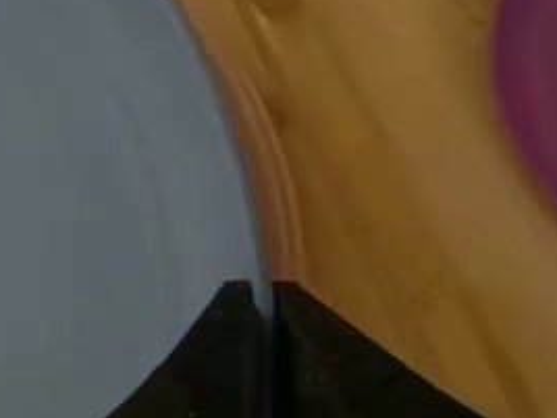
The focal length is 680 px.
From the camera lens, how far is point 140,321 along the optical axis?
0.124 m

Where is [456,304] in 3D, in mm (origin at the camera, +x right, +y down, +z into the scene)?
(81, 44, 320)

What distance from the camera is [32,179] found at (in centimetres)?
12.7

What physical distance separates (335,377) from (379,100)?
0.930 feet

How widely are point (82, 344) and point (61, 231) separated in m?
0.022

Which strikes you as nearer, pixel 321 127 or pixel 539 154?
pixel 539 154

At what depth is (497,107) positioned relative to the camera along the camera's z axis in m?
0.300

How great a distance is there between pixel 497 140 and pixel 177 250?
23.9 centimetres

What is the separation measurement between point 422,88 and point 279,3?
0.308 feet

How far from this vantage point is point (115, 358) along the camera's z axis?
12.7 cm

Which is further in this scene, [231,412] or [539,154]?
[539,154]

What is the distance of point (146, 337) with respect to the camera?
12.4cm

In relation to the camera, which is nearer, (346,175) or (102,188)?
(102,188)

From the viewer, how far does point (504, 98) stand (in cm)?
30.0

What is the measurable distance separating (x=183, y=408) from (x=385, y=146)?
0.287 metres

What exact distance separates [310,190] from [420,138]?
0.198ft

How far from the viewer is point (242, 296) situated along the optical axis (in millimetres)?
99

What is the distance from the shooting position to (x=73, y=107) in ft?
0.394

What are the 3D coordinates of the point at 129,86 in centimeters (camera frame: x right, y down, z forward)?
(-2.6, -2.1, 11.4)

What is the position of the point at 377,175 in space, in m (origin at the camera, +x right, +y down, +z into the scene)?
(0.048, -0.017, 0.341)

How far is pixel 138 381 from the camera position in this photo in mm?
125

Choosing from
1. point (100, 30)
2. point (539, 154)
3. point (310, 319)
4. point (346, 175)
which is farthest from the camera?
point (346, 175)

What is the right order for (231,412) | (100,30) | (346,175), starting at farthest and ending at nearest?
(346,175)
(100,30)
(231,412)
